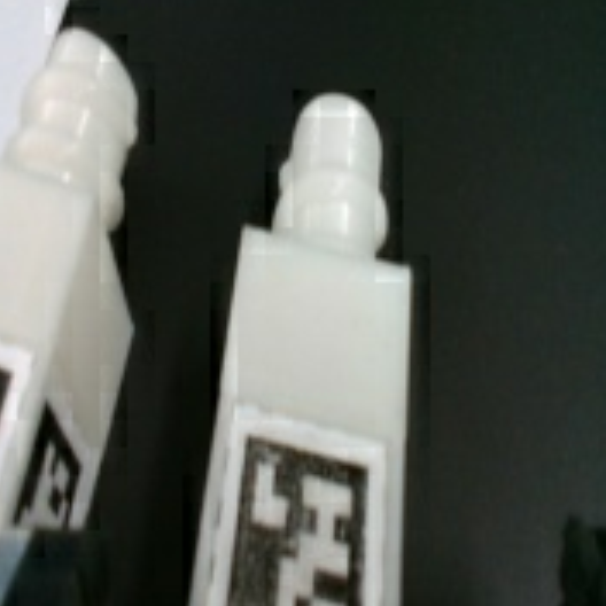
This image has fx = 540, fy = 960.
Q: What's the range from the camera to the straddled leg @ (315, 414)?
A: 88 mm
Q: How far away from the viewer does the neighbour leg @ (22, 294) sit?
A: 93 mm
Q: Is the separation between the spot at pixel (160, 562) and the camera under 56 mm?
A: No
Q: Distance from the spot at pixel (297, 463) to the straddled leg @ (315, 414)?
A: 5 mm
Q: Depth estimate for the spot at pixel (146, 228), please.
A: 132 mm
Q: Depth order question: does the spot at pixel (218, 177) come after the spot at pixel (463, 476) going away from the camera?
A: Yes
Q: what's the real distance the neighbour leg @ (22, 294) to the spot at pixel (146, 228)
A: 41 mm
